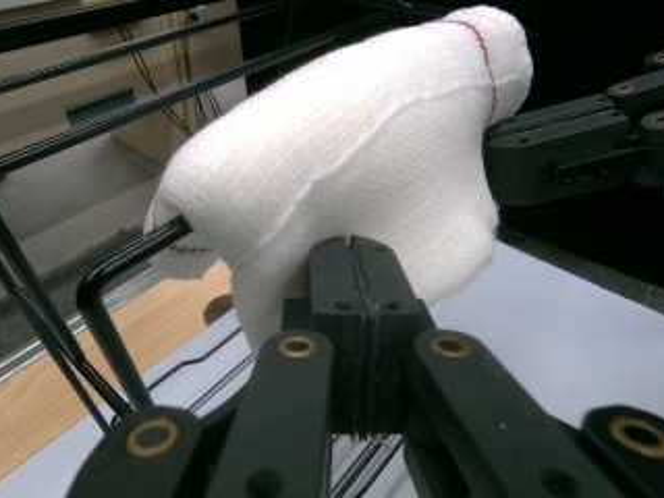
(1) Tell me the distance from the viewpoint to point [660, 287]. Use centimetres. No need to be exact.
Solution: 129 cm
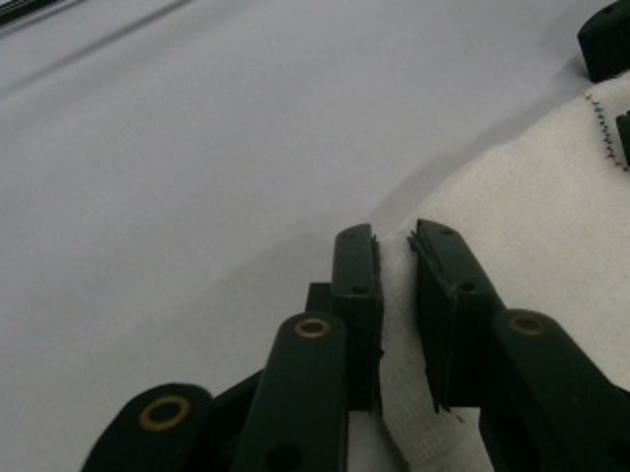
(2) Tell me the distance from the viewpoint to point [475, 337]. Use centimetres. No need to be exact.
Solution: 7 cm
